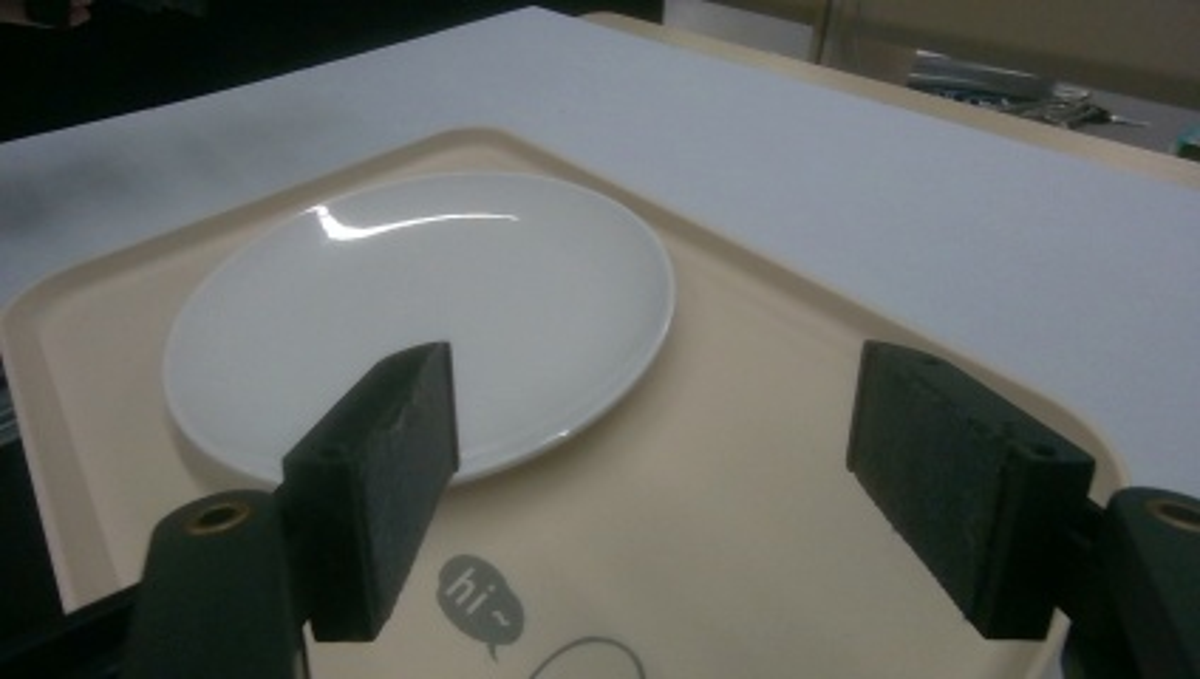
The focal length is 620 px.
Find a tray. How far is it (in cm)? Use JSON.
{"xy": [737, 411], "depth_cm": 23.2}
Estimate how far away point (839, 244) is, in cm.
31.2
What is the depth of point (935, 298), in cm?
28.0
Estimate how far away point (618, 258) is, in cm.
30.2
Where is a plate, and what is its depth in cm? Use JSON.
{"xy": [425, 309], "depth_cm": 27.7}
